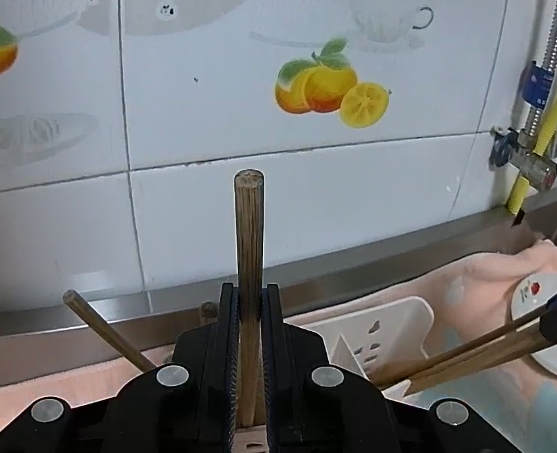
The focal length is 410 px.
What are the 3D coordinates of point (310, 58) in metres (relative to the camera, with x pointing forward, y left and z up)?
(0.254, -0.023, 0.111)

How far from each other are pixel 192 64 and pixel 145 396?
0.660ft

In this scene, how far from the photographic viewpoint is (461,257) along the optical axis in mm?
447

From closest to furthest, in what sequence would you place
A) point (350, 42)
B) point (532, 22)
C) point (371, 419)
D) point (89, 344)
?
point (371, 419) → point (350, 42) → point (89, 344) → point (532, 22)

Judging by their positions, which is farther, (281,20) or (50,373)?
(50,373)

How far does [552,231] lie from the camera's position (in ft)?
1.838

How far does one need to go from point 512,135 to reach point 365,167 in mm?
197

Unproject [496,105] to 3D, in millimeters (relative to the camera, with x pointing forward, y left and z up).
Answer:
(363, -227, 119)

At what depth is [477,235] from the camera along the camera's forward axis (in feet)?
1.450

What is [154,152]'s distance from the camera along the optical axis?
24.9 cm

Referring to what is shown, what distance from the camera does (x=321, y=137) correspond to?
297 mm

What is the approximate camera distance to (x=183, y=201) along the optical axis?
0.281 m

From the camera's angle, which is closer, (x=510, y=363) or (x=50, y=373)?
(x=50, y=373)

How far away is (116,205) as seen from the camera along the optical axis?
260 millimetres

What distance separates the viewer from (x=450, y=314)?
0.467m

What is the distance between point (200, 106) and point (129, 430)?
0.698 feet

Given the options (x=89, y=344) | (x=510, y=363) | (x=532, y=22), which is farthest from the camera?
(x=510, y=363)

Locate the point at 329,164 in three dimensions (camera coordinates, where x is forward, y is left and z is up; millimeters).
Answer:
(315, -41, 49)

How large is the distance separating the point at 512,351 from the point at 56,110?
0.311 metres

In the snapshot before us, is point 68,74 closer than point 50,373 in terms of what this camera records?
Yes

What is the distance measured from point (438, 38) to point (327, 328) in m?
0.242

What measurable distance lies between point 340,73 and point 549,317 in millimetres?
207

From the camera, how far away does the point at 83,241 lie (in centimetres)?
26.5
